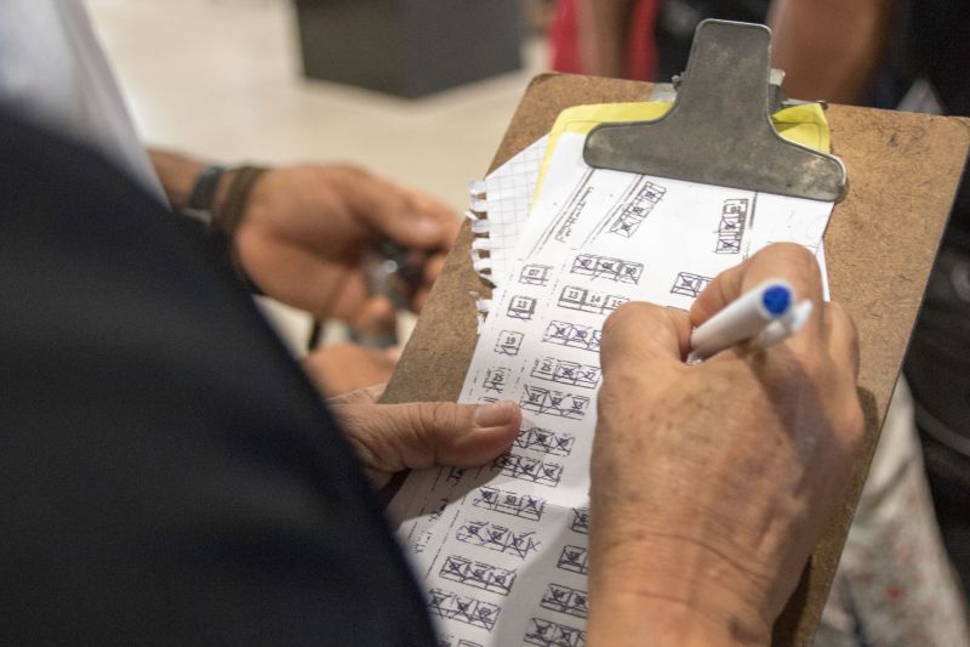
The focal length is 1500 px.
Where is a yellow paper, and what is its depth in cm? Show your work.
Location: (648, 111)
Endpoints: (553, 125), (827, 123)
Span in the image = sqrt((827 - 553)**2 + (125 - 123)**2) = 274 px
True span ~ 17.9 cm
Distance = focal length * true span / span in the image = 1500 * 17.9 / 274 = 98.0 cm
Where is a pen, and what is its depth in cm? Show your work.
Location: (751, 321)
Endpoints: (690, 346), (808, 300)
Span in the image = sqrt((808 - 690)**2 + (346 - 300)**2) = 127 px
True span ~ 6.7 cm
Distance = focal length * true span / span in the image = 1500 * 6.7 / 127 = 79.1 cm
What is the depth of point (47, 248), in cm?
62.3
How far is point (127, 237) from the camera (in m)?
0.632
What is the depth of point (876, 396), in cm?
89.8
